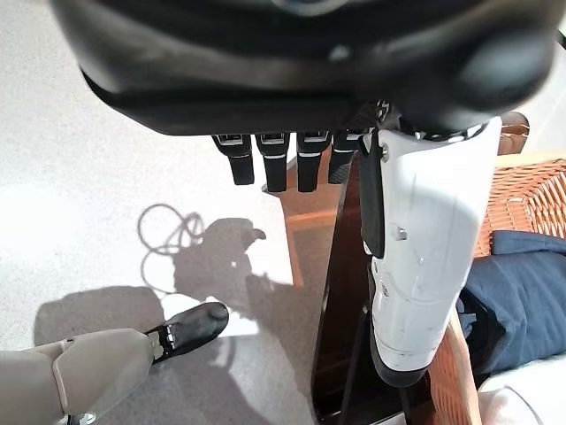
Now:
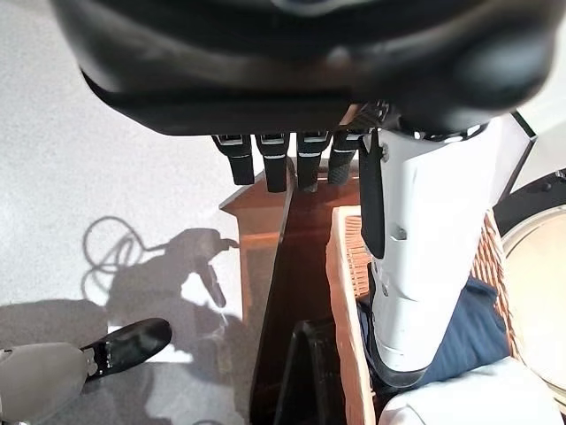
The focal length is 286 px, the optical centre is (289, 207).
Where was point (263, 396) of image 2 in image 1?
[324, 375]
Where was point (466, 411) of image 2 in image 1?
out of view
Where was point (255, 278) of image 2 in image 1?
[304, 259]
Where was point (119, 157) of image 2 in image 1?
[162, 146]
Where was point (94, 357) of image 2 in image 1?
[159, 340]
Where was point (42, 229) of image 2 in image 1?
[100, 222]
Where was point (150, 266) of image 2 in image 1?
[202, 251]
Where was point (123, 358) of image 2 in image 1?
[186, 340]
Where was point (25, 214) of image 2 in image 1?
[83, 209]
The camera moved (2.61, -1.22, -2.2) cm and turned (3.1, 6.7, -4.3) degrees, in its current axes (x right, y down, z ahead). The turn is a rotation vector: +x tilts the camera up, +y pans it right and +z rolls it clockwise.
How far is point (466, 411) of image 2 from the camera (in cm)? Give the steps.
In image 1: out of view, so can't triangulate
Estimated depth ≈ 24.4 cm
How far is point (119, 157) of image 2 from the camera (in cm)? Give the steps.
In image 1: (162, 146)
Lens distortion: small
Corrected for the turn = (162, 146) rotated by (-3.1, -6.7, 4.3) degrees = (126, 148)
Disparity in y = 148 − 157 = -9 px, too small to triangulate
Estimated depth ≈ 57.9 cm
